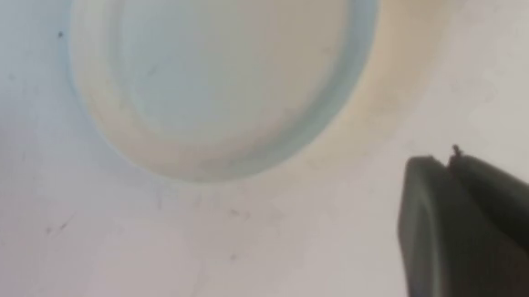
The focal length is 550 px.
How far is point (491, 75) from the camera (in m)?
0.279
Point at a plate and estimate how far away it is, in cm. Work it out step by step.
Pixel: (223, 17)
Endpoints: (70, 24), (375, 24)
Span in pixels = 375 - 70 = 305 px
True span: about 19.3 cm
Distance = focal length * true span / span in pixels = 550 * 19.3 / 305 = 34.8 cm
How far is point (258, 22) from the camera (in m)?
0.328
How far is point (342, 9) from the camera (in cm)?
30.9
